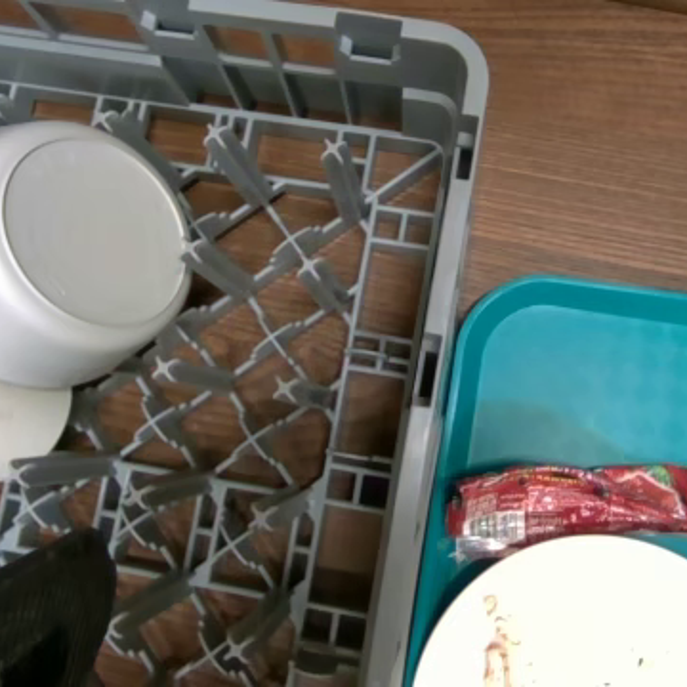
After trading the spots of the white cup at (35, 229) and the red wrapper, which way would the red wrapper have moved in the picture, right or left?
left
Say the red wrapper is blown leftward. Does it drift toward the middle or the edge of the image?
the middle
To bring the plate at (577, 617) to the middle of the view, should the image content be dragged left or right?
left
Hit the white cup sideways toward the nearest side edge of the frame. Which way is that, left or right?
left
